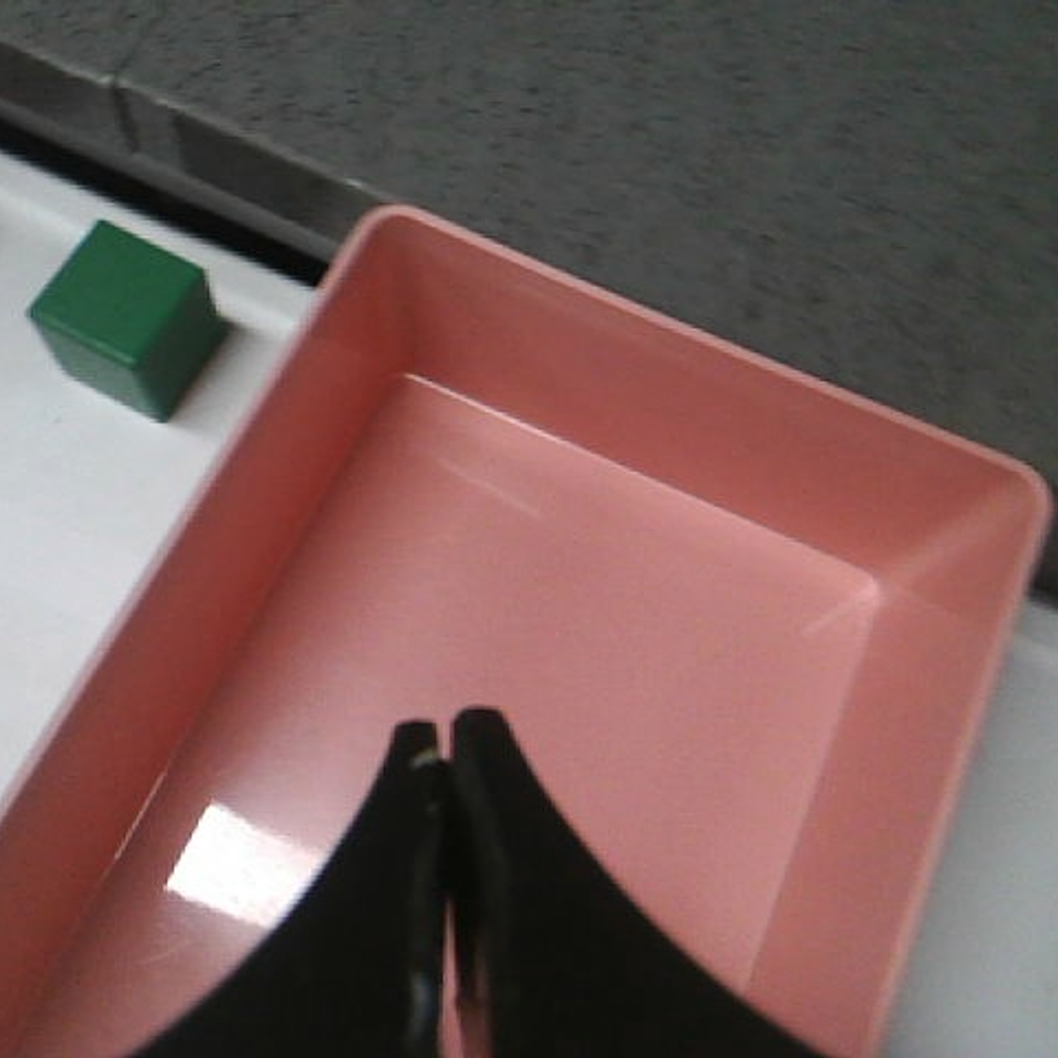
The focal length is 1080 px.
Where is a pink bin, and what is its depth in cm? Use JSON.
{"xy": [726, 583], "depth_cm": 42.3}
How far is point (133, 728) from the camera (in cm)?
35.0
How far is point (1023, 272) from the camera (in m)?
0.374
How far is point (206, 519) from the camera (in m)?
0.333
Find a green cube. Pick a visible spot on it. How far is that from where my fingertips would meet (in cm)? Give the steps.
Where the fingertips would meet: pixel (464, 799), depth ≈ 11.7 cm
Green cube: pixel (128, 320), depth ≈ 40.2 cm
Ahead = object depth − fingertip depth = 40.2 − 11.7 = 28.5 cm
Right of the fingertips ≈ -12.3 cm
Down from the fingertips ≈ -10.1 cm
Total distance = √(ahead² + right² + down²) = √(28.5² + (-12.3)² + (-10.1)²) = 32.6 cm
